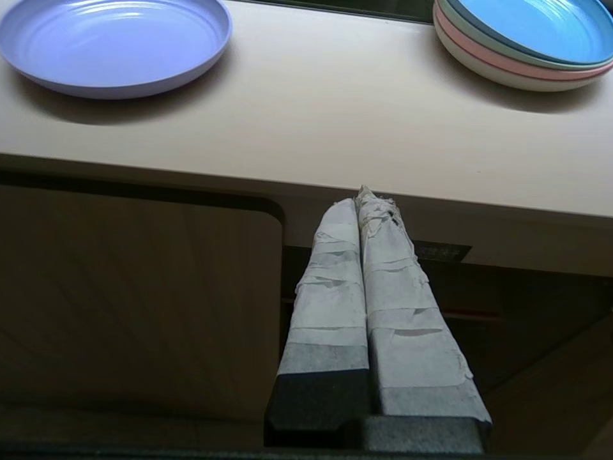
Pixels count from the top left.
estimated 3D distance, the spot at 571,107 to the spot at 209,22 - 369 millimeters
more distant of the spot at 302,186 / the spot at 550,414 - the spot at 550,414
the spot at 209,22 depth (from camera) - 413 millimeters
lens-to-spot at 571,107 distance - 391 millimeters
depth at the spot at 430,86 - 395 millimeters
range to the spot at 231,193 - 333 millimeters
